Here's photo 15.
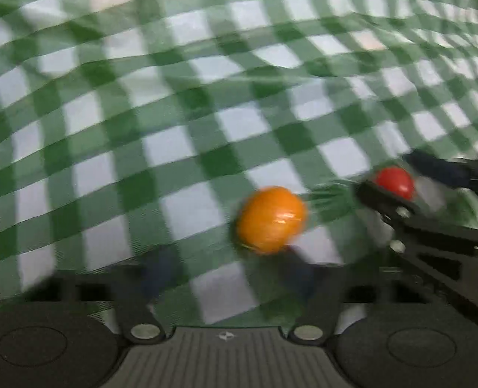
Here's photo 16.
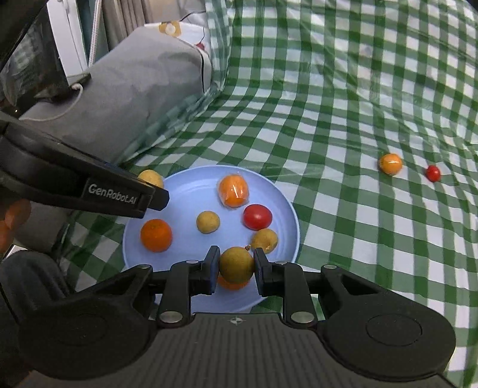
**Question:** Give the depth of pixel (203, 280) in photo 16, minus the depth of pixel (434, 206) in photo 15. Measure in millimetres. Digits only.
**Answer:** -88

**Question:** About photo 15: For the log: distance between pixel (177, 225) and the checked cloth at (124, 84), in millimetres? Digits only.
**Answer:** 123

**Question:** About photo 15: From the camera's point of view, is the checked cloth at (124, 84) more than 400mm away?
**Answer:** no

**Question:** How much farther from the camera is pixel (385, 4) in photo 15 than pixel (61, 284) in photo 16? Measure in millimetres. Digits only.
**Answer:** 48

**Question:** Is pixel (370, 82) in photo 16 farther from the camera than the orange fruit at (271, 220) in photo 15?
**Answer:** yes

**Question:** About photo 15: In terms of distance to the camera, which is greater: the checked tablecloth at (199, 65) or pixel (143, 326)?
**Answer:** checked tablecloth at (199, 65)

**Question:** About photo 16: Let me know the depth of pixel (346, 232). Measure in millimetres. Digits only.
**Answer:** 249

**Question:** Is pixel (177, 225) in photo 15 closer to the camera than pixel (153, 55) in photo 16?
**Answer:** yes

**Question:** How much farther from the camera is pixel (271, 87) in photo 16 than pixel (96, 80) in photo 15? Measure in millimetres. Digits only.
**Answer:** 291

